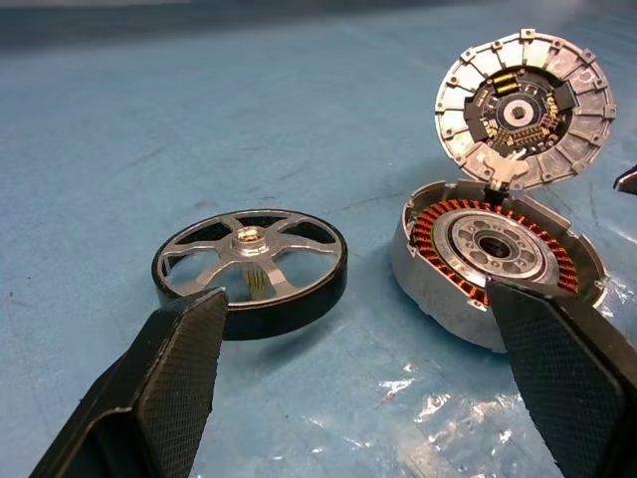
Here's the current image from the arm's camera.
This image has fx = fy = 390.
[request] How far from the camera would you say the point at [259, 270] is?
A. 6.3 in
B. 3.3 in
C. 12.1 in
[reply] A. 6.3 in
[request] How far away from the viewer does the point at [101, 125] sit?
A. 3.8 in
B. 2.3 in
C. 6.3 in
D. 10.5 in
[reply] D. 10.5 in
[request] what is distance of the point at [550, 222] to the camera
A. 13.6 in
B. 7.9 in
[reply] B. 7.9 in
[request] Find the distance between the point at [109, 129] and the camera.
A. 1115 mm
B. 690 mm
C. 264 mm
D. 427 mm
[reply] C. 264 mm
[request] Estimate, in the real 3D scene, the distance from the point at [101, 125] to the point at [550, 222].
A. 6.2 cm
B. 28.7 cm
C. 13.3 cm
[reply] B. 28.7 cm
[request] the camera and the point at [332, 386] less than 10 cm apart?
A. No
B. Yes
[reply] A. No
